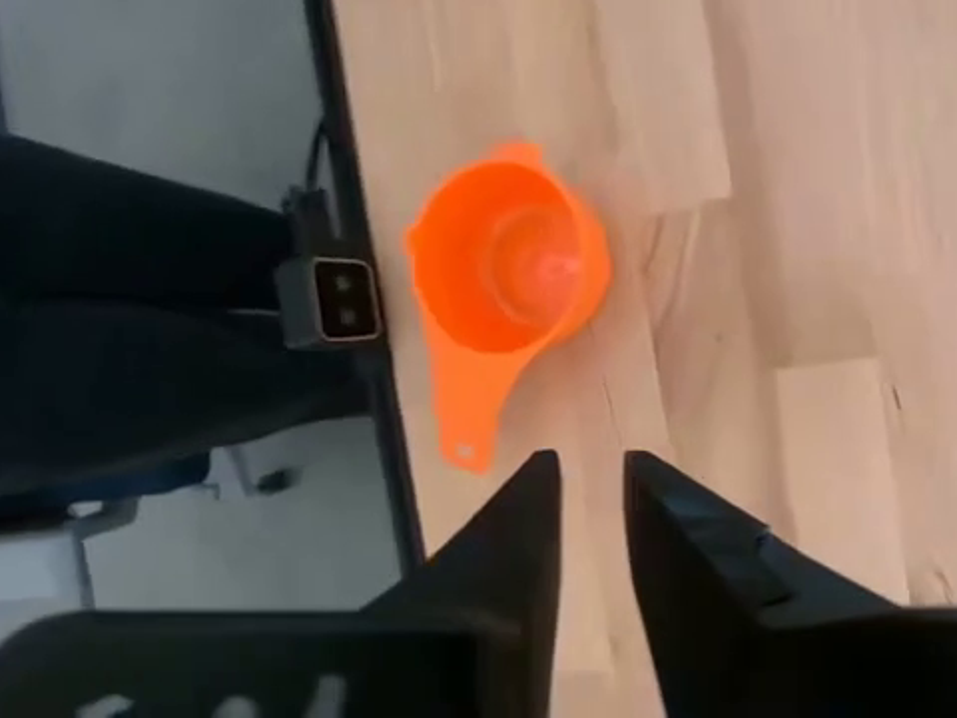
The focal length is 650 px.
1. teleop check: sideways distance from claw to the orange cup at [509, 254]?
For the orange cup at [509, 254]: 2.5 centimeters left.
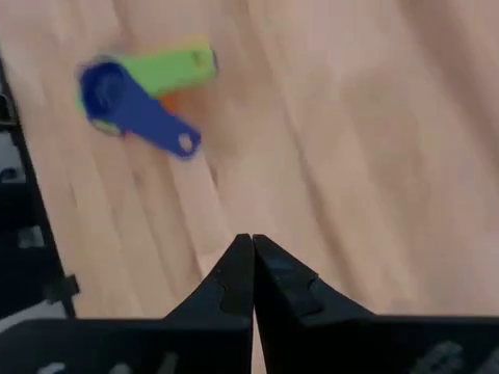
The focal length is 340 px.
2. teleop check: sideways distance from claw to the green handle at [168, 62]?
For the green handle at [168, 62]: 5.6 centimeters left.
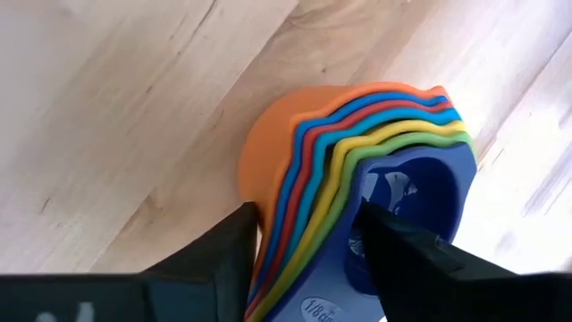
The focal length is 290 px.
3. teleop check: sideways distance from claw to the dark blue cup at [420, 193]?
For the dark blue cup at [420, 193]: 3.7 centimeters right.
